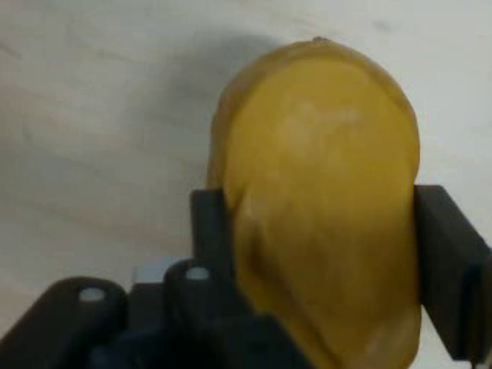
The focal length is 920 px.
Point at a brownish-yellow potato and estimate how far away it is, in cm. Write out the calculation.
Location: (316, 147)
Endpoints: (230, 210), (413, 209)
Apparent span = sqrt((413 - 230)^2 + (210 - 209)^2) = 183 px
Actual span ≈ 3.6 cm
Distance = focal length * actual span / apparent span = 920 * 3.6 / 183 = 18.1 cm
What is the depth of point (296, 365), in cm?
11.2
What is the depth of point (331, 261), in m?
0.179
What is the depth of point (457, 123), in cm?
26.4
